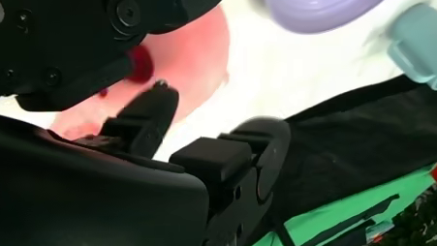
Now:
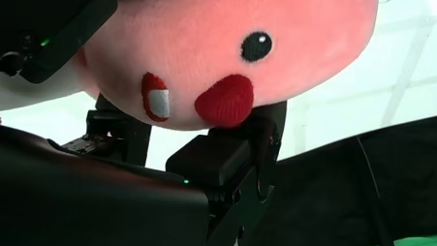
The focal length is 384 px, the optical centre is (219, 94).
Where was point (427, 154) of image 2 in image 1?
[294, 150]
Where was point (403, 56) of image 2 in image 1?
[258, 80]
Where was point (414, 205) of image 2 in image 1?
[292, 191]
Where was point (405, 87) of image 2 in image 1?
[264, 100]
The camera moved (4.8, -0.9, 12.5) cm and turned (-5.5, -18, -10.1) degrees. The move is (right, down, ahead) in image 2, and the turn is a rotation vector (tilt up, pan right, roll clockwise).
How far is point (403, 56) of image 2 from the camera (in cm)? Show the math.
In image 1: (258, 80)
Lens distortion: small
With the camera's turn undone = (258, 80) rotated by (5.5, 18, 10.1) degrees = (394, 59)
Disparity in x = 394 - 403 = -9 px, too small to triangulate
Estimated depth ~ 30.6 cm
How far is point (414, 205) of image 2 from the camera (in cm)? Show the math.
In image 1: (292, 191)
Lens distortion: small
With the camera's turn undone = (292, 191) rotated by (5.5, 18, 10.1) degrees = (408, 184)
Disparity in y = 184 - 205 = -21 px
Pixels from centre = 184 - 94 = 90 px
Depth = (focal length * move down - pixels from centre * move ahead) / disparity = (384 * (-0.9) - 90 * 12.5) / (-21) = (-345.6 - 1125) / (-21) = -1470.6 / (-21) = 70.0 cm
